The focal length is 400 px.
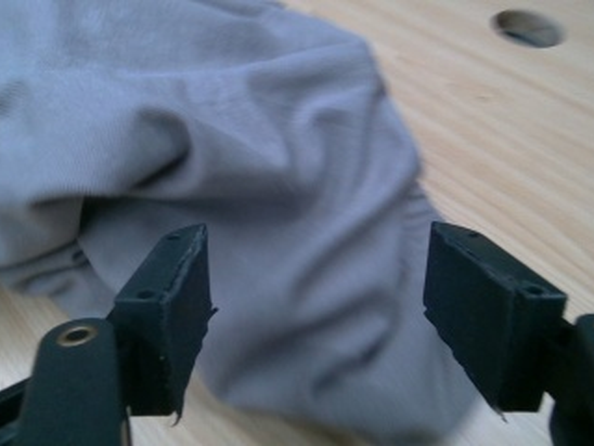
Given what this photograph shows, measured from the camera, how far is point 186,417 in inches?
5.71

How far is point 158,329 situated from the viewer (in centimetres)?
6.7

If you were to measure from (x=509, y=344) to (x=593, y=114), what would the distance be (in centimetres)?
25.1

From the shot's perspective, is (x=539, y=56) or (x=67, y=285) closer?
(x=67, y=285)

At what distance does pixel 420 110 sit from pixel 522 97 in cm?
7.0

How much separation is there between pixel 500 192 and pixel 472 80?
93 millimetres

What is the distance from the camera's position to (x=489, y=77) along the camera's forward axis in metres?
0.27

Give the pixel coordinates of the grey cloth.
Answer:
[216, 140]

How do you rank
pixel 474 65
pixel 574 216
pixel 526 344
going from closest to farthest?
pixel 526 344, pixel 574 216, pixel 474 65

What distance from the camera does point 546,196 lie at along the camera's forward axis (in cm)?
21.5

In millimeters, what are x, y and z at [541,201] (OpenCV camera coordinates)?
(126, -11, 212)

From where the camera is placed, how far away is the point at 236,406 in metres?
0.15

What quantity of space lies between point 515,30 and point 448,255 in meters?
0.29

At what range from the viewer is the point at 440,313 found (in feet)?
0.31

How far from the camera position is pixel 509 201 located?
211mm

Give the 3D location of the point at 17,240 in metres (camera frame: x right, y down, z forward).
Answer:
(-0.112, 0.007, 0.157)

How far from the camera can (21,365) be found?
0.15 m

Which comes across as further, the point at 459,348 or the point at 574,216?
the point at 574,216
